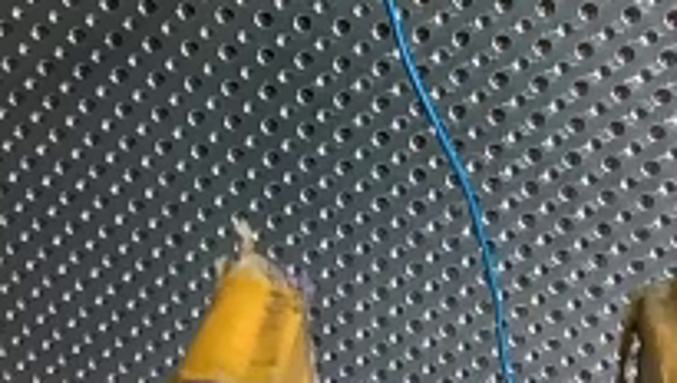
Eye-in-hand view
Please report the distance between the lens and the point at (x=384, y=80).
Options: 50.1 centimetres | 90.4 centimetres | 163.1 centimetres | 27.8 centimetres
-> 50.1 centimetres
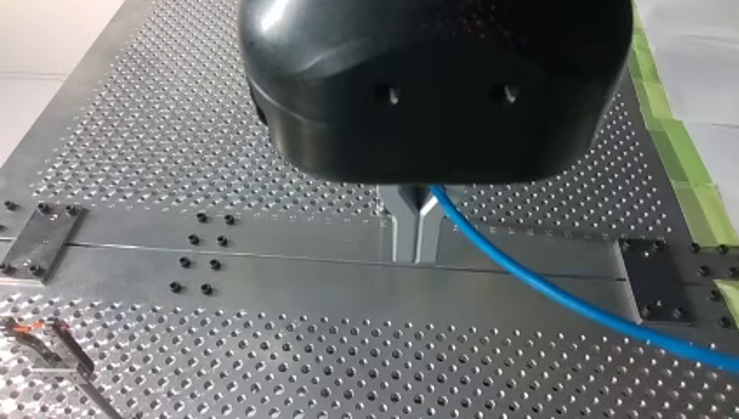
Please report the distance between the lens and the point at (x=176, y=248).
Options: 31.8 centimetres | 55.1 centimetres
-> 55.1 centimetres
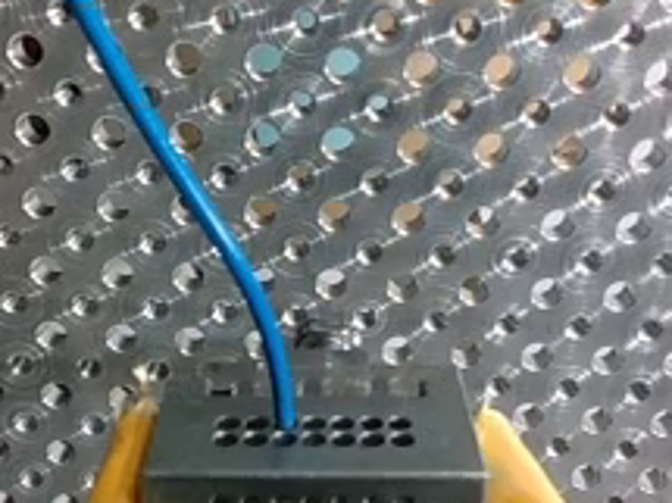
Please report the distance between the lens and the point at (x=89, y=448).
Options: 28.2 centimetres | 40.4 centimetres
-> 28.2 centimetres
